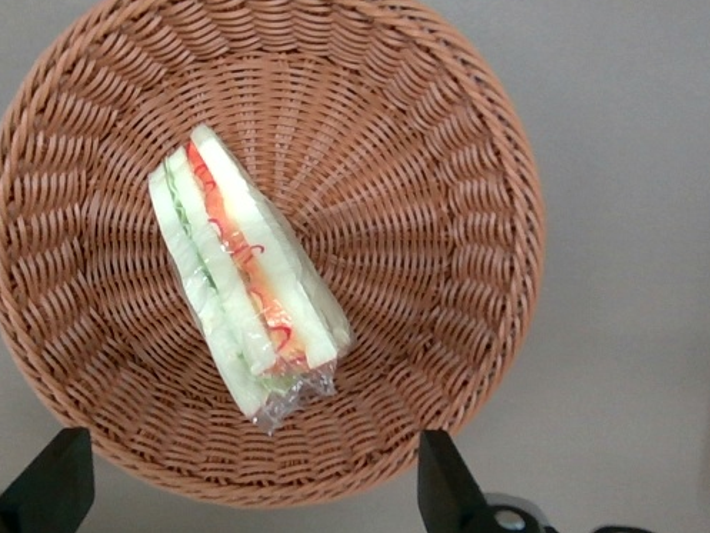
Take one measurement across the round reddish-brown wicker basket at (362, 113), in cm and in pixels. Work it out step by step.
Real size ≈ 29.0 cm
Opposite edges: (40, 397), (483, 61)
Size in pixels = √((483 - 40)² + (397 - 61)²) = 556 px
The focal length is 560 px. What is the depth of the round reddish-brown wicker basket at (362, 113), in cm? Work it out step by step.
Distance = focal length · real size / size in pixels = 560 · 29.0 / 556 = 29.2 cm
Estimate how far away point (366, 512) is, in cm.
38.3
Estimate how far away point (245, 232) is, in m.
0.255
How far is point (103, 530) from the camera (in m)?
0.382
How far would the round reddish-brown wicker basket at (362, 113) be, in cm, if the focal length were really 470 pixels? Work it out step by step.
Distance = focal length · real size / size in pixels = 470 · 29.0 / 556 = 24.5 cm
